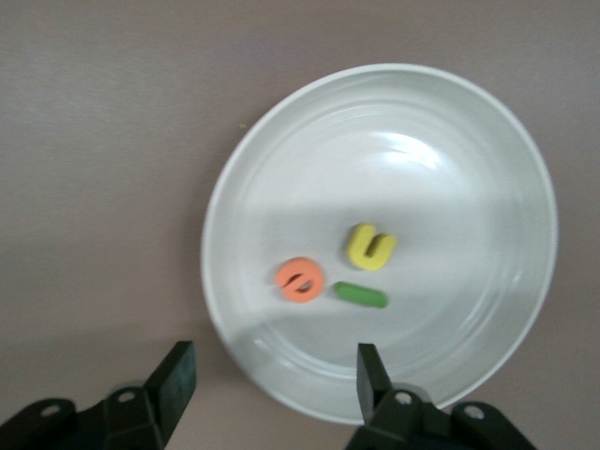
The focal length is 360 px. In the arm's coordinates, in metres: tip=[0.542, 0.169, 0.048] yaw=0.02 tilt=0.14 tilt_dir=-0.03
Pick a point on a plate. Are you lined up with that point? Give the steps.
Plate: at (403, 149)
Going straight down, the gripper lands at: (271, 319)
Gap right in the image ~ 0.078 m
Gap up in the image ~ 0.097 m
Image right, in the arm's axes = (cos(yaw), sin(yaw)) = (cos(0.02), sin(0.02)) = (1.000, 0.020)
Image up, in the arm's axes = (-sin(yaw), cos(yaw)) = (-0.020, 1.000)
Move = gap right * image right + gap up * image up = 0.078 * (1.000, 0.020) + 0.097 * (-0.020, 1.000) = (0.076, 0.099) m
Goal = tip + move = (0.542, 0.169) + (0.076, 0.099) = (0.618, 0.268) m
Length of the move = sqrt(0.076**2 + 0.099**2) = 0.125 m
Lined up (within 0.02 m)? 0.125 >= 0.02, so no
